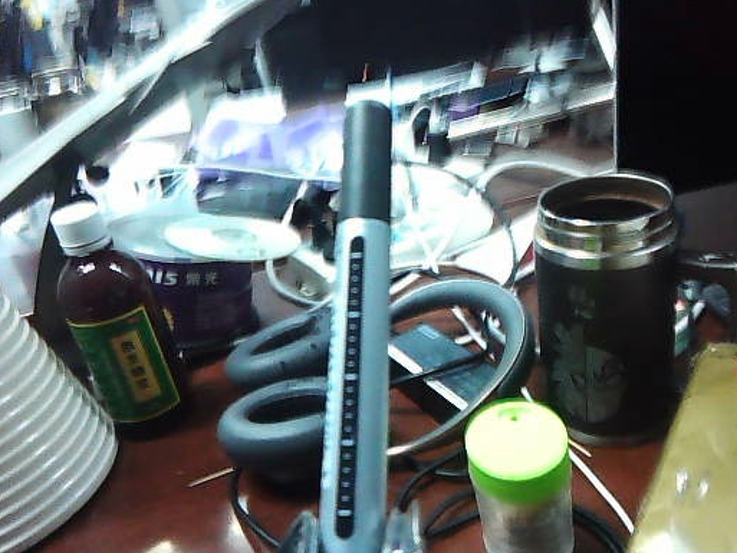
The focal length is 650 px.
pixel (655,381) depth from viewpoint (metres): 0.38
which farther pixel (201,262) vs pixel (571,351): pixel (201,262)
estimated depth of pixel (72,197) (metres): 0.56
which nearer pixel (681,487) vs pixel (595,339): pixel (681,487)
